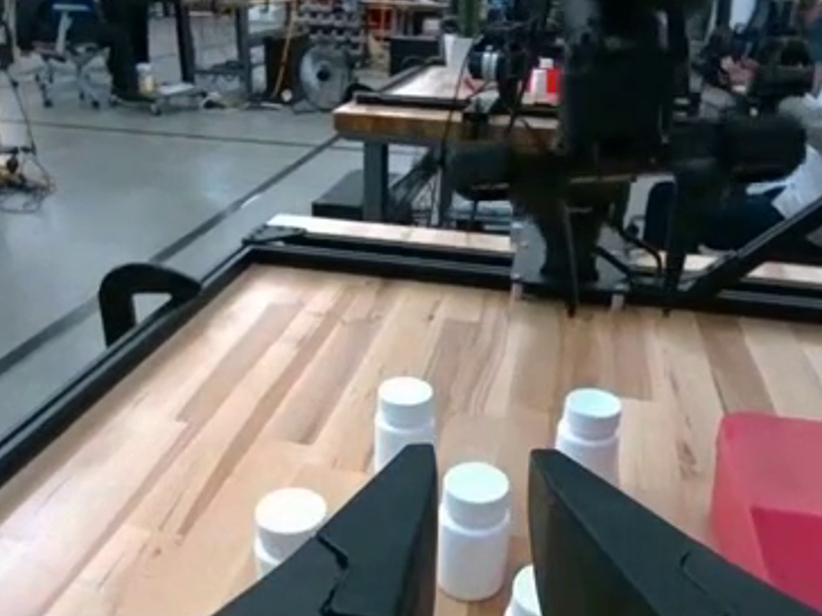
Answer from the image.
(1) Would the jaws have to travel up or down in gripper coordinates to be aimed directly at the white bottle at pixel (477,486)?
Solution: down
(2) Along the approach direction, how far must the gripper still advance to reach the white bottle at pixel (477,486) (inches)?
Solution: 9.8 in
